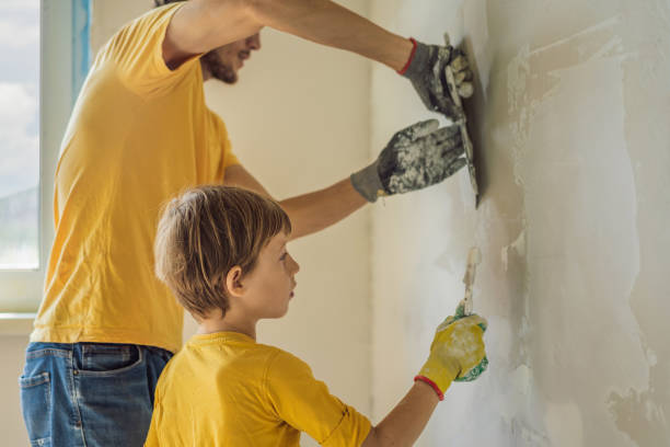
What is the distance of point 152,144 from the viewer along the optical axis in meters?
1.23

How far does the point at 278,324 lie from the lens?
2.10m

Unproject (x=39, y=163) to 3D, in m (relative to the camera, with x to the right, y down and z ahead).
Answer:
(-1.10, -0.22, 2.15)

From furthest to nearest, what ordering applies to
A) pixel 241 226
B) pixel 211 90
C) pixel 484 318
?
pixel 211 90
pixel 484 318
pixel 241 226

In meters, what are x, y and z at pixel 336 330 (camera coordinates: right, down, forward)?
(0.01, 0.40, 2.13)

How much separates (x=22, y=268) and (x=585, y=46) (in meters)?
2.06

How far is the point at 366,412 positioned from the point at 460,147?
124 centimetres

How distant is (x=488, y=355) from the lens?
1111 millimetres

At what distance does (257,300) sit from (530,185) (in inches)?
19.4

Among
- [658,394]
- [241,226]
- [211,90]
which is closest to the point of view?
[658,394]

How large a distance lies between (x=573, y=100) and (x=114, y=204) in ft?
2.89

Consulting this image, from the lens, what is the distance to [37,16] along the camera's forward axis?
2.16m

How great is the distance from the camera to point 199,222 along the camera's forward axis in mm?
928

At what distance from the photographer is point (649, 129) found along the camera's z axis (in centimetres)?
66

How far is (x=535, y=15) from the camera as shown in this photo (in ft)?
2.97

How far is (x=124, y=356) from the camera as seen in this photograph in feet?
3.69

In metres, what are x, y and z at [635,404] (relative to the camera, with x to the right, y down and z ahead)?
(0.36, 0.22, 0.69)

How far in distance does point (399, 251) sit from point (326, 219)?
0.35m

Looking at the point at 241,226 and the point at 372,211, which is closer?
the point at 241,226

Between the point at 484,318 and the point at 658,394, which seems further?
the point at 484,318

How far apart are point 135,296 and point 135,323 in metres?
0.06

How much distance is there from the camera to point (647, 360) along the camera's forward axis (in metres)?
0.67

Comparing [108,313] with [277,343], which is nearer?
[108,313]
